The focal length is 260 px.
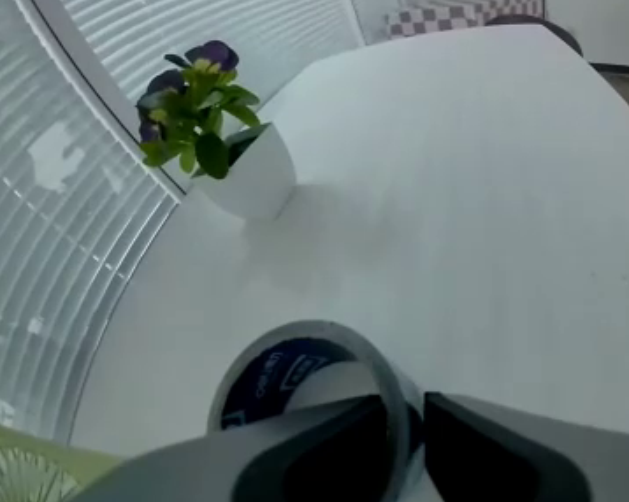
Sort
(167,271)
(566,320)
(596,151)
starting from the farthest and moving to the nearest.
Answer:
(167,271)
(596,151)
(566,320)

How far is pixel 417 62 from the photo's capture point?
1.287 ft

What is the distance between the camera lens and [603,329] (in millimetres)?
75

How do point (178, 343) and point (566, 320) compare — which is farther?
point (178, 343)

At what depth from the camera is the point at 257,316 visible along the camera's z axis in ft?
0.667

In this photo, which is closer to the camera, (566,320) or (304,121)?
(566,320)

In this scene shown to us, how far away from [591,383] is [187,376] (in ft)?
0.889

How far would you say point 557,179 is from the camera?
0.447 feet

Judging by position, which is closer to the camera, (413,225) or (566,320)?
(566,320)

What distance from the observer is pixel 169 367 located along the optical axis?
226 millimetres

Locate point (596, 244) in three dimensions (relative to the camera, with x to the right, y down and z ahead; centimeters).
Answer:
(16.2, -0.7, 9.8)

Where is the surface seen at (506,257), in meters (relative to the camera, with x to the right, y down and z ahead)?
(0.111, 0.002, 0.127)

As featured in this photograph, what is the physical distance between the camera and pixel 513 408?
8.4 cm

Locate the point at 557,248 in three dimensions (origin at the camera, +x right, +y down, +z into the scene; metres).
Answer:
(0.140, -0.004, 0.112)

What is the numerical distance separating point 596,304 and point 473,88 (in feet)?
0.979

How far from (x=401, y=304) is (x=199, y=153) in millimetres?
189

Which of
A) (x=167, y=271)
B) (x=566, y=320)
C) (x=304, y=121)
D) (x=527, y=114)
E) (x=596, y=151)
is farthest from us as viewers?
(x=304, y=121)

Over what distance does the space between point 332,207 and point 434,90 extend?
22.8cm

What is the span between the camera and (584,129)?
0.147 metres

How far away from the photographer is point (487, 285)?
0.125 metres

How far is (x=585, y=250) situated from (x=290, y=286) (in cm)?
20.3

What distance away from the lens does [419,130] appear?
0.822 feet

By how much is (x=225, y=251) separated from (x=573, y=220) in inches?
11.90
